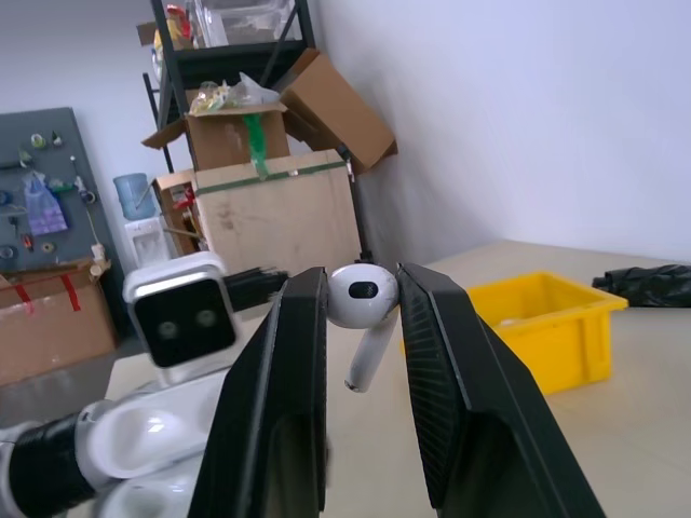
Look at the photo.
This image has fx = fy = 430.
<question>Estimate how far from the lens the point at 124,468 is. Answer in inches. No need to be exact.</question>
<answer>6 in or so.</answer>
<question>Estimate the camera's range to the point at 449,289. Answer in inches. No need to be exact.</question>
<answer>3 in, roughly.</answer>
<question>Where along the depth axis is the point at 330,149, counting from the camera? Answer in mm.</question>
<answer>Depth: 1127 mm.</answer>
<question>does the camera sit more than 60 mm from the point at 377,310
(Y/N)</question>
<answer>Y</answer>
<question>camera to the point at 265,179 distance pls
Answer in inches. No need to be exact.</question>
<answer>42 in, roughly.</answer>
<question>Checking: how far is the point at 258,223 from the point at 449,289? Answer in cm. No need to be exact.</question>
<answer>About 101 cm apart.</answer>
